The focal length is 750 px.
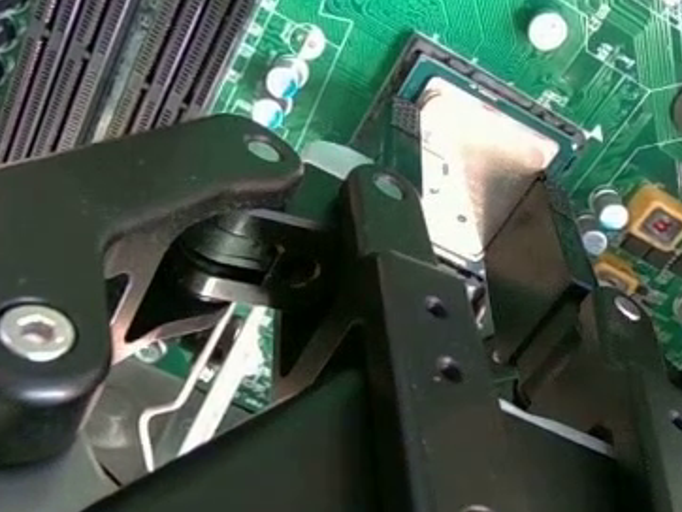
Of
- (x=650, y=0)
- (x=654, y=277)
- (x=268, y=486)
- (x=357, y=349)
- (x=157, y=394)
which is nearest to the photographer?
(x=268, y=486)

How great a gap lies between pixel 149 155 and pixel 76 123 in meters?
0.07

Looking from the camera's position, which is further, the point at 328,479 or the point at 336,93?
the point at 336,93

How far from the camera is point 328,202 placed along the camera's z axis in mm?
115

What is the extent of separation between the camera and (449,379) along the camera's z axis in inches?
3.22

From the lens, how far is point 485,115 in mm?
148

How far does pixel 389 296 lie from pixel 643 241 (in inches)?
3.80

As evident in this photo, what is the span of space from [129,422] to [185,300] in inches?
4.61

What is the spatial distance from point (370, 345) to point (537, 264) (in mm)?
58

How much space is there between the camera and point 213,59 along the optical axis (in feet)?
0.48

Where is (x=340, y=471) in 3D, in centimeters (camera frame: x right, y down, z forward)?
(0.0, 2.1, 7.3)

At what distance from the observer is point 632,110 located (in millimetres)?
147

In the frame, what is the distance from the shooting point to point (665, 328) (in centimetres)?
17.4

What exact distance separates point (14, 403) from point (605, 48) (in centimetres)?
12.3

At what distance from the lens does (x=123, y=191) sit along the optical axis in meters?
0.09

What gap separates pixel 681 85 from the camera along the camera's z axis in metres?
0.14

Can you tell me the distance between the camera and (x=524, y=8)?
0.14 m

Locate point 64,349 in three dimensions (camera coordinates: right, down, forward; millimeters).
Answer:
(-24, 8, 68)

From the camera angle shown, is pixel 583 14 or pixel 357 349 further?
pixel 583 14

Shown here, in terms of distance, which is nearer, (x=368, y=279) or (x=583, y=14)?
(x=368, y=279)

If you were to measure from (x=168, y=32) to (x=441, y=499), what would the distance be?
0.369 ft

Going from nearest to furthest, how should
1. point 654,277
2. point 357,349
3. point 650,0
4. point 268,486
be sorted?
point 268,486
point 357,349
point 650,0
point 654,277

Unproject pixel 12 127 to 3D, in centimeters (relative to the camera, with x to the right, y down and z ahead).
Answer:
(-6.7, -2.7, 16.0)
